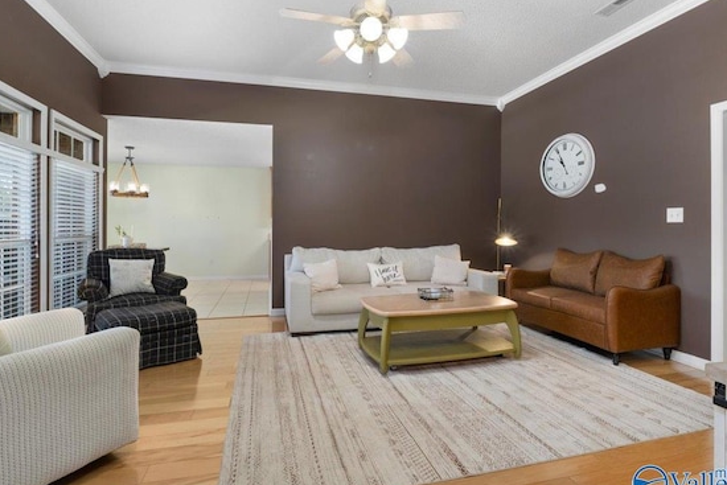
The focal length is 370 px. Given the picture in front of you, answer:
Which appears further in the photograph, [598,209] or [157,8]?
[598,209]

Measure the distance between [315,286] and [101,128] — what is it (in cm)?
307

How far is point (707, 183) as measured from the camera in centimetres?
301

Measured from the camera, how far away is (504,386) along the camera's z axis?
267 cm

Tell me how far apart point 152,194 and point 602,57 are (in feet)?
26.4

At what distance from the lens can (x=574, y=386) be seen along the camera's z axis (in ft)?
8.82

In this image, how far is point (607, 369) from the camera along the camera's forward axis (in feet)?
9.91

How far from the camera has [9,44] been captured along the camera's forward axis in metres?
2.47

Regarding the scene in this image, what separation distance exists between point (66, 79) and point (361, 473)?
4.07m

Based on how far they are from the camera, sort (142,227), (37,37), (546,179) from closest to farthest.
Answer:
(37,37) → (546,179) → (142,227)

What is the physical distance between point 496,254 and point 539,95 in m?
2.17

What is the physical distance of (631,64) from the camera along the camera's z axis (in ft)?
11.6

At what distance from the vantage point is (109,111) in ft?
13.2

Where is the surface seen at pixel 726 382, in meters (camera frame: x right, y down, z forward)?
(0.72, 0.28, 0.77)

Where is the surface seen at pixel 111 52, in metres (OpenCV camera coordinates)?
(-2.64, -1.99, 3.65)

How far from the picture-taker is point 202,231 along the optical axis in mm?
7962

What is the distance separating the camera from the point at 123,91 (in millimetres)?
4033

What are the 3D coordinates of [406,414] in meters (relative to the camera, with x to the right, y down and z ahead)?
(0.25, 1.03, 2.26)

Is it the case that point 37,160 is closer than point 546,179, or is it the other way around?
point 37,160

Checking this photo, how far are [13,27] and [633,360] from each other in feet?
18.2

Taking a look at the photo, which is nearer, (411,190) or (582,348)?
(582,348)

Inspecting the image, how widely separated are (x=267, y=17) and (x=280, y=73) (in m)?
1.20

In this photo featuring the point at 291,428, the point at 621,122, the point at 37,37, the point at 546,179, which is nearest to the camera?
the point at 291,428
